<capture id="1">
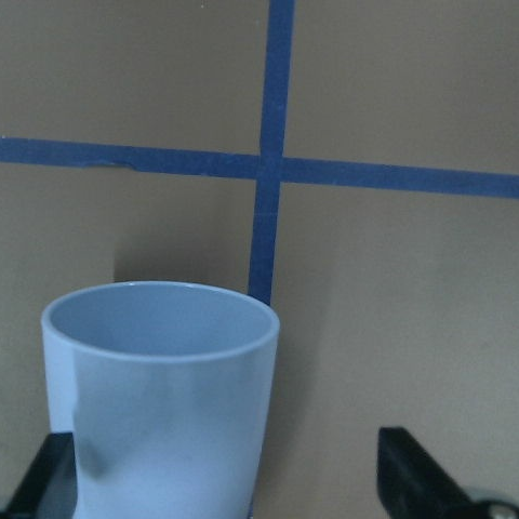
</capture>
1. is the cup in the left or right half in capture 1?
left
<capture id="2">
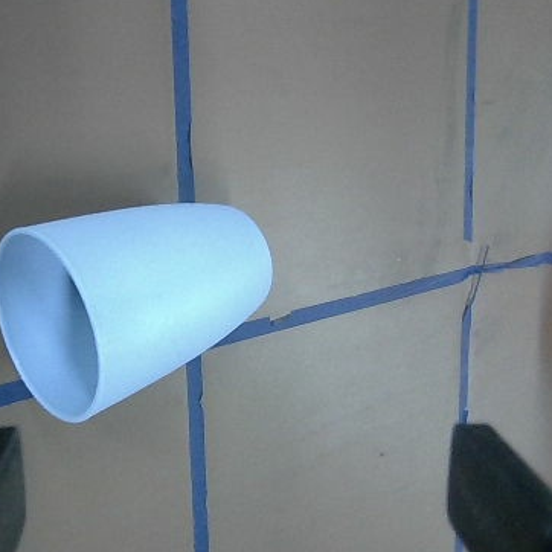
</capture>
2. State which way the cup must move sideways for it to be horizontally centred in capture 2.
right
